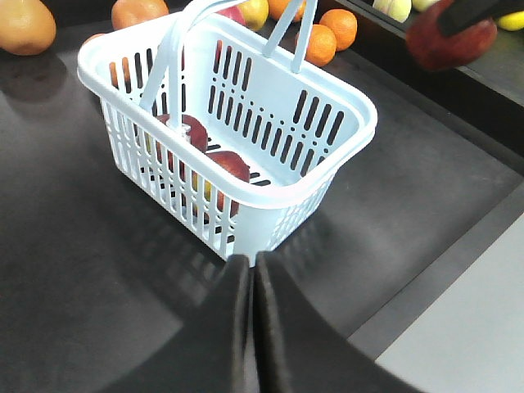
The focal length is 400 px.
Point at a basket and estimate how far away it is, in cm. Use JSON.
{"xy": [295, 122], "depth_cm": 49.2}
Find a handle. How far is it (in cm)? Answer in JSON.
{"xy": [168, 57], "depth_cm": 29.6}
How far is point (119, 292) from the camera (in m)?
0.39
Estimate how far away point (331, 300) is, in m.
0.42
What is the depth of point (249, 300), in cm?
9.4
